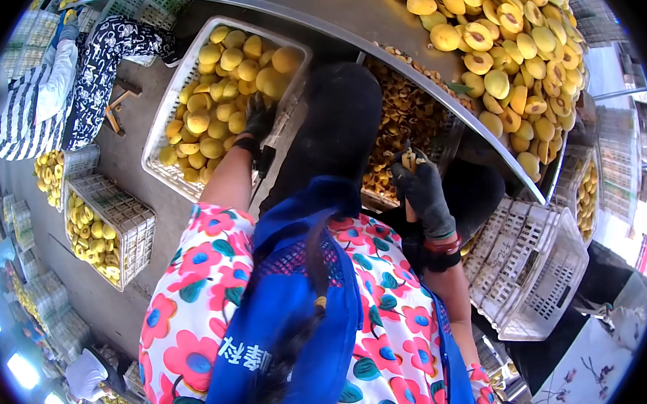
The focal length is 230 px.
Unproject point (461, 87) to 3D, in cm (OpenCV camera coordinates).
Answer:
(30.6, -25.2, 39.1)

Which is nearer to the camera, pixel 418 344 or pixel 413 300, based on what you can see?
pixel 418 344

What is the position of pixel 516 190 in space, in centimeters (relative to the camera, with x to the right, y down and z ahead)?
(91.4, -5.5, 79.8)

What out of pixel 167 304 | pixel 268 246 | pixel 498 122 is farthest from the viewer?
pixel 498 122

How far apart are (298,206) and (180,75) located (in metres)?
0.543

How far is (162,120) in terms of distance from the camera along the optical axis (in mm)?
540

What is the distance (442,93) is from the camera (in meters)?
0.358

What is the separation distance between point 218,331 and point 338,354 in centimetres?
9.3

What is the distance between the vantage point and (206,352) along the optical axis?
11.6 centimetres

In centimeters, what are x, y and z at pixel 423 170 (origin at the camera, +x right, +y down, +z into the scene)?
(15.3, -4.8, 32.5)

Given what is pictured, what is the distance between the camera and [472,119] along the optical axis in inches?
14.49

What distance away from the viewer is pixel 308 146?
37.8 centimetres

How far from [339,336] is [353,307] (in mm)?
37

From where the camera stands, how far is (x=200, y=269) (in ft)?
0.621

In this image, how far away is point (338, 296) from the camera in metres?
0.209

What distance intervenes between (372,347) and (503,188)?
447 mm

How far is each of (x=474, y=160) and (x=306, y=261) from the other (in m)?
0.995

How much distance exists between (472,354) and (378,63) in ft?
2.385

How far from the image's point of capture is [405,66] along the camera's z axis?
0.344 m

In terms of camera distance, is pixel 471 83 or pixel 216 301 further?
pixel 471 83

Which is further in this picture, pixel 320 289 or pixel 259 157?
pixel 259 157

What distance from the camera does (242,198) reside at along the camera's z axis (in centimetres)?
38.0

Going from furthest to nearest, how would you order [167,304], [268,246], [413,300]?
[268,246] → [413,300] → [167,304]
